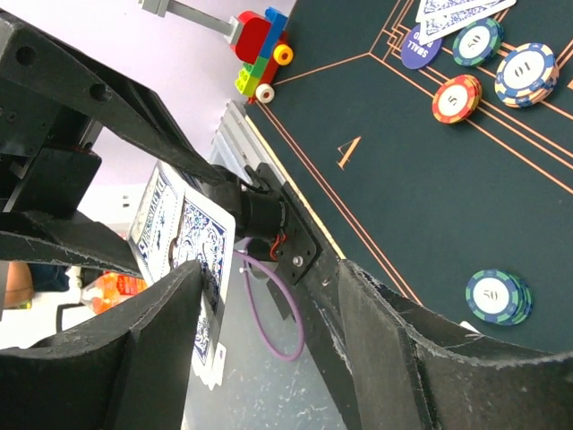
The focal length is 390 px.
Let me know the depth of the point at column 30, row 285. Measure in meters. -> 1.64 m, roughly.
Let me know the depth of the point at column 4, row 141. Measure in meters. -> 0.17 m, roughly.
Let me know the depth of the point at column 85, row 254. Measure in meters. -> 0.21 m, roughly.
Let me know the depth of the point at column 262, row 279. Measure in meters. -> 0.57 m, roughly.
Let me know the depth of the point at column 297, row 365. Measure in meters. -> 0.49 m, roughly.
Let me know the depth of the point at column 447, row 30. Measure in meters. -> 0.37 m, roughly.
